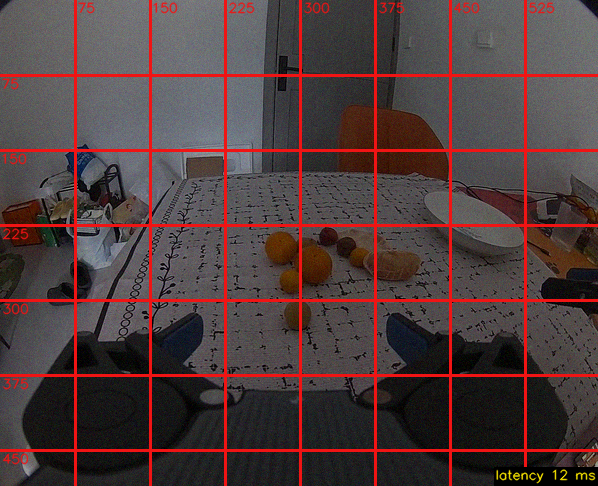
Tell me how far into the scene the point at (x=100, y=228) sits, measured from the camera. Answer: 132.3 centimeters.
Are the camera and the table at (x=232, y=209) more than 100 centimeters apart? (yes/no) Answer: No.
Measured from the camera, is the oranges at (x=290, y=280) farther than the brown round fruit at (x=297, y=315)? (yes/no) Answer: Yes.
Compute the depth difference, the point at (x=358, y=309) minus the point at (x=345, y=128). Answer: -52.4 centimeters.
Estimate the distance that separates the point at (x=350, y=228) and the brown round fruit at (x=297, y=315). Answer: 20.7 centimeters.
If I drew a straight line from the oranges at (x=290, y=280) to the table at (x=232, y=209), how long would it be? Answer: 21.5 centimeters.
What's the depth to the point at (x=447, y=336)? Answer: 8.6 centimeters.
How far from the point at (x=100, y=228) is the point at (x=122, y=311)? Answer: 144.9 centimeters.
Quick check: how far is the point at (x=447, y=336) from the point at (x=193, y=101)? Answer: 183.8 centimeters.
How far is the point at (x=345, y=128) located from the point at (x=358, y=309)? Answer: 69.3 centimeters.
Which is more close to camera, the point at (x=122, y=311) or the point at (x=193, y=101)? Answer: The point at (x=122, y=311).
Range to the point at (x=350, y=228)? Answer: 42.1 centimeters.
